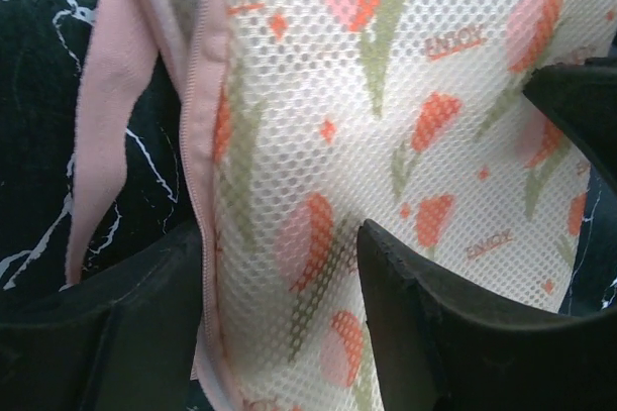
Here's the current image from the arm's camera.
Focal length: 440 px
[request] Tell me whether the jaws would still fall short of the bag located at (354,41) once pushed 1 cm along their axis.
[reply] Yes
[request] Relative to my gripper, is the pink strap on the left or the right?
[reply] Should be left.
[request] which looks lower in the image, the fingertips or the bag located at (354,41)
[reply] In the image, the fingertips appear lower than the bag located at (354,41).
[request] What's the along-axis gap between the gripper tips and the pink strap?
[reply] Approx. 2.3 cm.
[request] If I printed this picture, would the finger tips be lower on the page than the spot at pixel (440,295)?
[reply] No.
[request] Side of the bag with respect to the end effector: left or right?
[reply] Right, I think.
